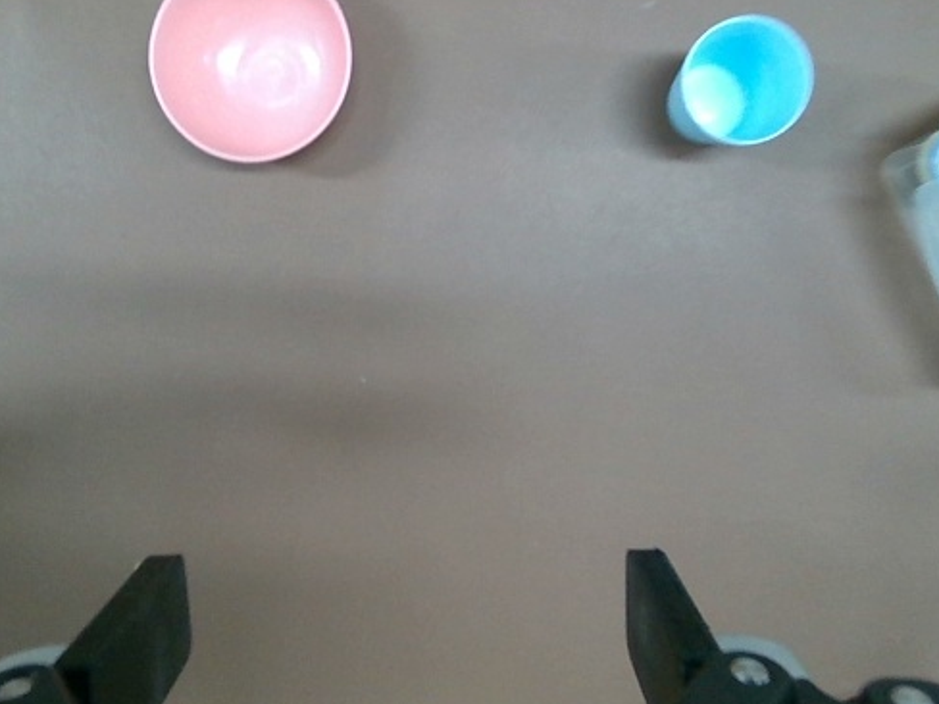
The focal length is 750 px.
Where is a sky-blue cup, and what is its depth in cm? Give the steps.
Pixel: (743, 85)
Edges: (740, 16), (740, 145)
Size in pixels = 145 - 16 = 129 px
Physical size: about 8.2 cm
Distance from the camera = focal length * physical size / size in pixels = 750 * 8.2 / 129 = 47.7 cm
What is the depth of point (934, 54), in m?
0.514
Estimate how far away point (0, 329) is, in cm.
55.5
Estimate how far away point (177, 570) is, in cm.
14.9
